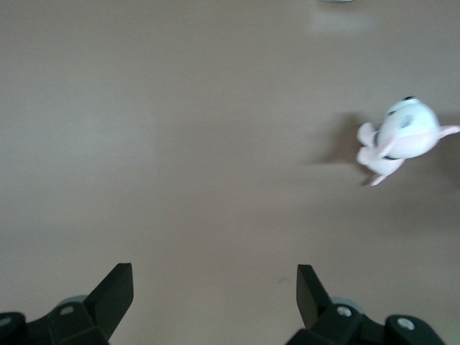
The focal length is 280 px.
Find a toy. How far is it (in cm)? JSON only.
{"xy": [411, 131], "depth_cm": 49.4}
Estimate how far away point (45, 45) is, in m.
0.573
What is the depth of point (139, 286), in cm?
63.8
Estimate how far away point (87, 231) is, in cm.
61.6
